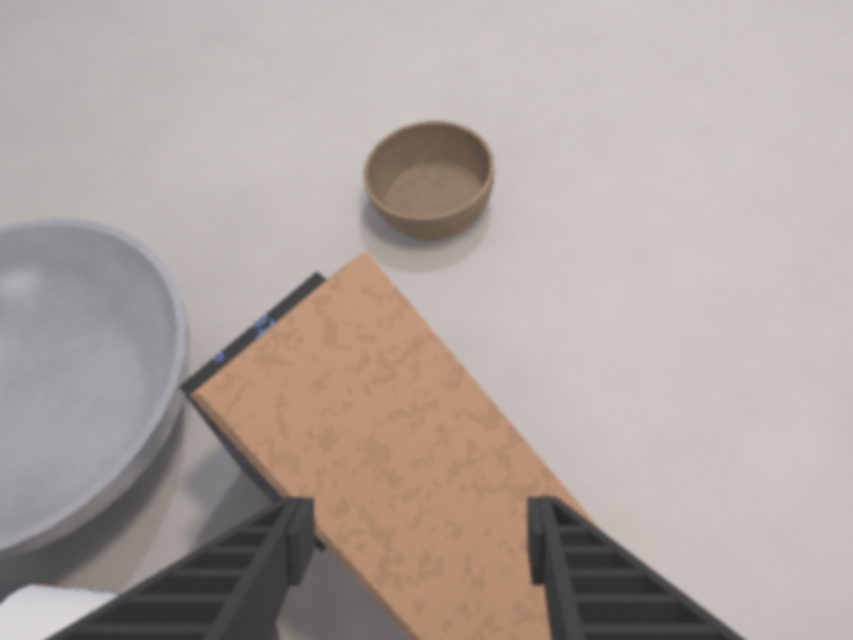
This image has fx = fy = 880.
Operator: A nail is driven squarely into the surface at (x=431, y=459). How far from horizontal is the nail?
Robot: 53 degrees
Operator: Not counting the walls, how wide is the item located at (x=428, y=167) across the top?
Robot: 49 millimeters
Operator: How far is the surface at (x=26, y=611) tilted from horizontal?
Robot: 36 degrees
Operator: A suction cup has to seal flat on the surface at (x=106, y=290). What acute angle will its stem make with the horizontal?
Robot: 40 degrees
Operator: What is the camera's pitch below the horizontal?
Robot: 57 degrees
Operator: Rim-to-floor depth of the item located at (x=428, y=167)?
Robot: 18 millimeters
